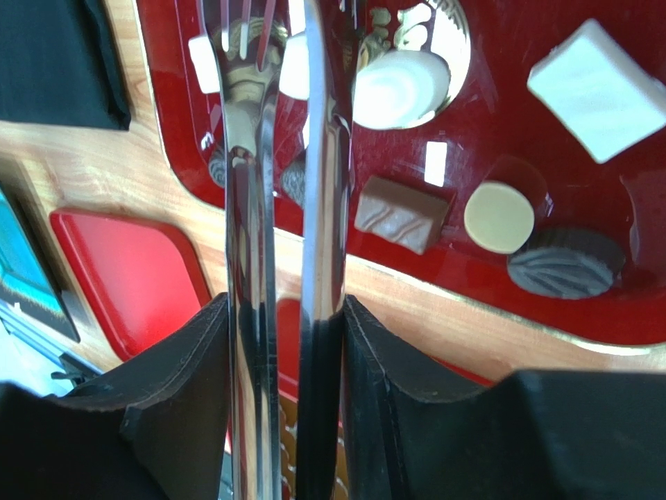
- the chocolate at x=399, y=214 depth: 7 inches.
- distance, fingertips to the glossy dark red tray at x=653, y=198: 5 inches.
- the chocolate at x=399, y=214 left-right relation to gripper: Right.
